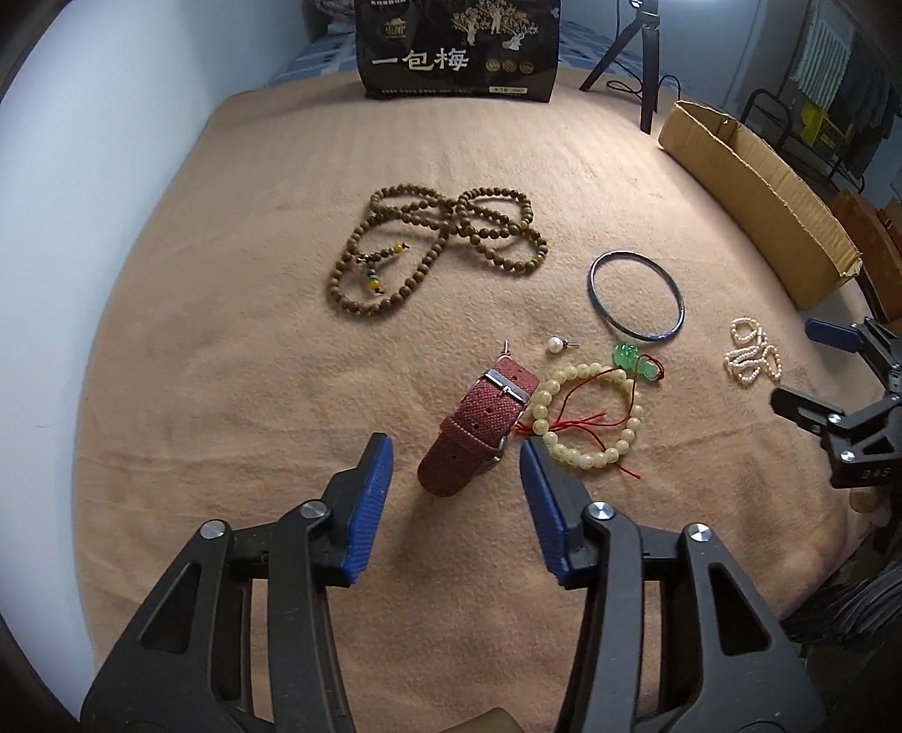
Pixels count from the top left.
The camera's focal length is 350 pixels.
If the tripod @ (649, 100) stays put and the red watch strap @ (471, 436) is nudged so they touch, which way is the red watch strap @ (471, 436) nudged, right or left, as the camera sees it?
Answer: right
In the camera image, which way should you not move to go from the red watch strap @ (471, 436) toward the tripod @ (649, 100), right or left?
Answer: left
